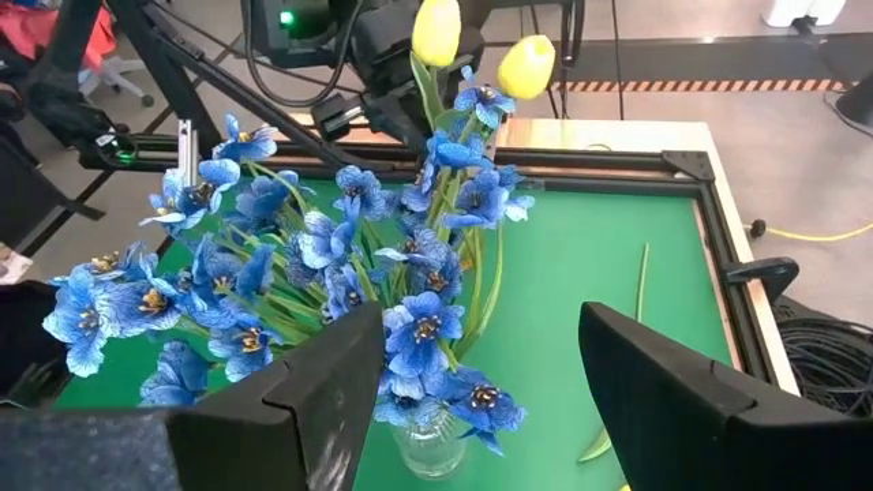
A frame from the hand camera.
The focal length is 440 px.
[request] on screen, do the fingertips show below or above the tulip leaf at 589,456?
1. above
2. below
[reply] 1. above
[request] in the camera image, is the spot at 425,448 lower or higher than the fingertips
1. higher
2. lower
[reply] 2. lower
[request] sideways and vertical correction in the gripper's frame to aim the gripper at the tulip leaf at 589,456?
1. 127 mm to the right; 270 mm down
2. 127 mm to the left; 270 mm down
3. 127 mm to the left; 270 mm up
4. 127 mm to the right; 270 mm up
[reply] 1. 127 mm to the right; 270 mm down
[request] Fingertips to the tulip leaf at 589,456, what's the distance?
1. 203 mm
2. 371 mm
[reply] 2. 371 mm
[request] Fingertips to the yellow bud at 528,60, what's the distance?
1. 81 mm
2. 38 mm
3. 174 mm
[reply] 3. 174 mm
